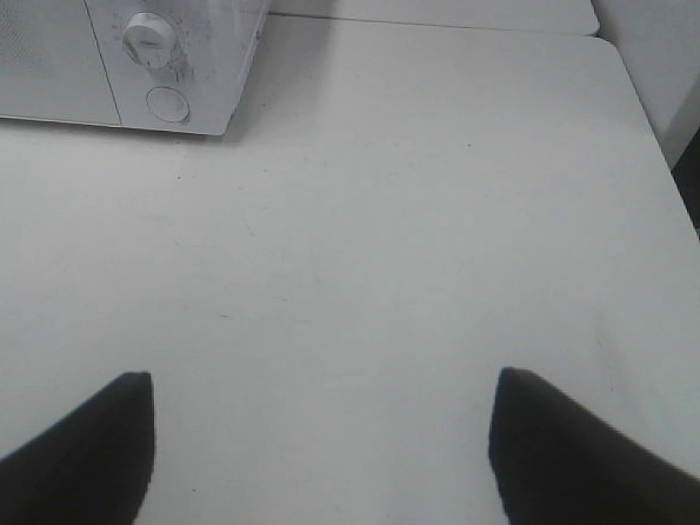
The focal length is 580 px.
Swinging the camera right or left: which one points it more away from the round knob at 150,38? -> right
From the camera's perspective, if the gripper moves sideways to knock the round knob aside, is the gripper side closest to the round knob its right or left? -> left
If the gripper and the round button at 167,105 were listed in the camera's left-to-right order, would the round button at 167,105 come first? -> yes
